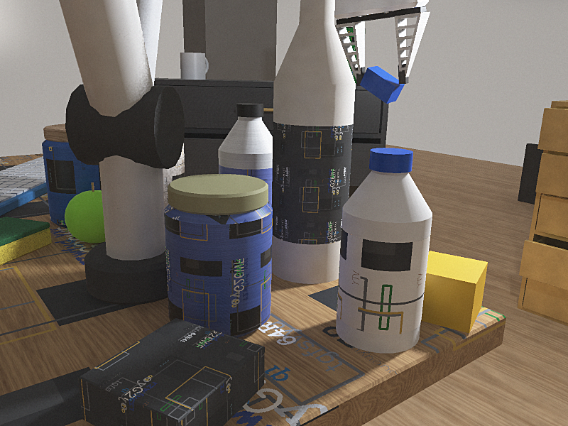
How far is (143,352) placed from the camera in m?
0.302

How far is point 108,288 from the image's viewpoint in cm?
41.8

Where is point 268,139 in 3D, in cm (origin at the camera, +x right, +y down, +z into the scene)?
(-1.7, -7.9, 53.0)

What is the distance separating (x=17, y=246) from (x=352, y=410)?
39.1 cm

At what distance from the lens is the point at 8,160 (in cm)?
106.3

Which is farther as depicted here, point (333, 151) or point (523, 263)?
point (523, 263)

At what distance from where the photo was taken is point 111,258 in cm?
43.4

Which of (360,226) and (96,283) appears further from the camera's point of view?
(96,283)

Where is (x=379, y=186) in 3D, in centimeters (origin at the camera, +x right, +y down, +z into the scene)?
(6.6, -1.8, 34.4)

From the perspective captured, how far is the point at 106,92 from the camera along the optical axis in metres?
0.378

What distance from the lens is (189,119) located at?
5.304ft

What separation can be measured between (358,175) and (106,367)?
1.296 metres

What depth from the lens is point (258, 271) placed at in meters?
0.368

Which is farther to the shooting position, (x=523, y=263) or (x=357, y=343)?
(x=523, y=263)

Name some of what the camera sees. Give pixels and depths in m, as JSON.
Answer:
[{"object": "jar", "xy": [219, 252], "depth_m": 0.347}, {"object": "box", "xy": [174, 379], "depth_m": 0.276}, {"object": "block", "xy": [453, 291], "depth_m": 0.390}]

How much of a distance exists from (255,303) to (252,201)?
7.8cm

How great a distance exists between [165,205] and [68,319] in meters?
0.231

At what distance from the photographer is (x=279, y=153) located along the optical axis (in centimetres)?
45.8
